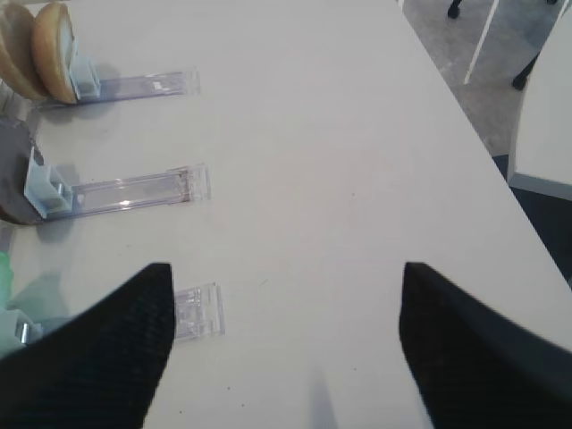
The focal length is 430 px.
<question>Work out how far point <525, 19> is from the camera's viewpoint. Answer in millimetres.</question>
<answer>1829 mm</answer>
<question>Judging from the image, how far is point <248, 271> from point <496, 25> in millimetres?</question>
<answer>1896 mm</answer>
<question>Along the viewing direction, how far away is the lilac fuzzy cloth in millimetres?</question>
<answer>no lilac fuzzy cloth visible</answer>
